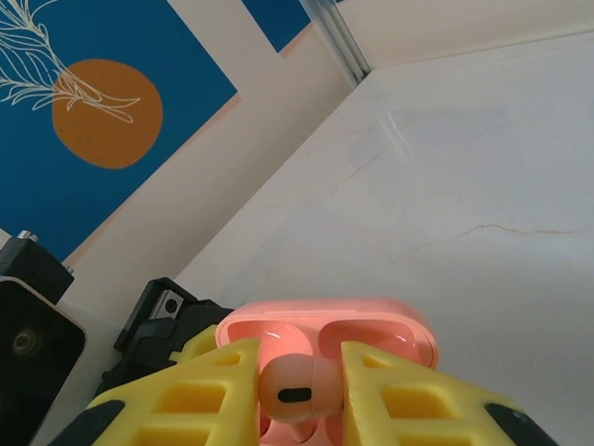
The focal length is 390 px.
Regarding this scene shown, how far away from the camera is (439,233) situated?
36.9 centimetres

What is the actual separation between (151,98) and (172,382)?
0.63 meters

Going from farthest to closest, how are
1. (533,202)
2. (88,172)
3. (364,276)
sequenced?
1. (88,172)
2. (364,276)
3. (533,202)

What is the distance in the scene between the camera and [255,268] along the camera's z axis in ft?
1.68

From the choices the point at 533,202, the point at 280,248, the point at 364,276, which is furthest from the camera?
the point at 280,248

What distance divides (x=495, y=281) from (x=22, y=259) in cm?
30.4

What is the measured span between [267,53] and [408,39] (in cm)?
24.9

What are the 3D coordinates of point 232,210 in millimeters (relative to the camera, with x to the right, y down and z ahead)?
(-121, -23, 730)

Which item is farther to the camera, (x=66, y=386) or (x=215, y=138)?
(x=215, y=138)

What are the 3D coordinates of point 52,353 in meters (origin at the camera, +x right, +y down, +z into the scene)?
(-0.074, 0.039, 0.116)

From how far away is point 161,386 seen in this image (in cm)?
6.9

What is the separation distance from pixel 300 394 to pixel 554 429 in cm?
21.9

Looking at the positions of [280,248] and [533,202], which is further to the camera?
[280,248]

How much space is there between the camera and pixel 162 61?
614 mm

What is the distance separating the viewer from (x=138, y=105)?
608 mm

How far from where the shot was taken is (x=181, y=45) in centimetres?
62.4

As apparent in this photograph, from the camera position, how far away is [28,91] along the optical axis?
0.53 metres

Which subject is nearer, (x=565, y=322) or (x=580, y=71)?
(x=565, y=322)

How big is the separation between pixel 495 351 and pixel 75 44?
2.079 ft

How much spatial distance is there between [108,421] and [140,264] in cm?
64.8

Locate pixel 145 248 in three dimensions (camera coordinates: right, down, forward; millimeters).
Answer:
(-256, 43, 660)

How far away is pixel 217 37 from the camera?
65.1 centimetres

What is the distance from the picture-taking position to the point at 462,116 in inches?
18.64
